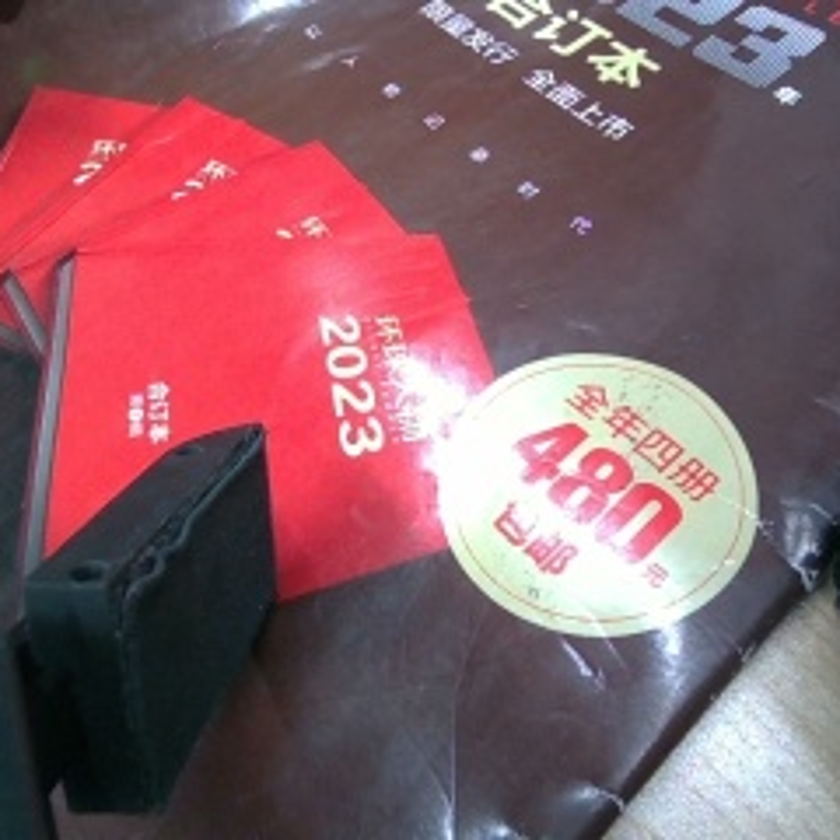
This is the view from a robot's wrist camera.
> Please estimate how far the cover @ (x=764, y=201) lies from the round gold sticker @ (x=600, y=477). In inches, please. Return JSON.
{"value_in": 2.1}
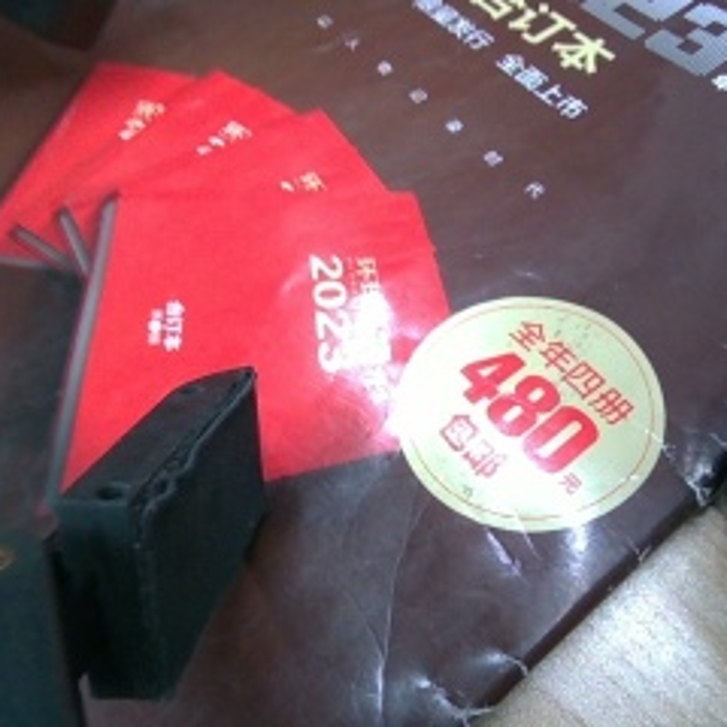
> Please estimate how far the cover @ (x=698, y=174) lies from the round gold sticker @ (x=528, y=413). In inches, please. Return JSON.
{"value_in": 2.5}
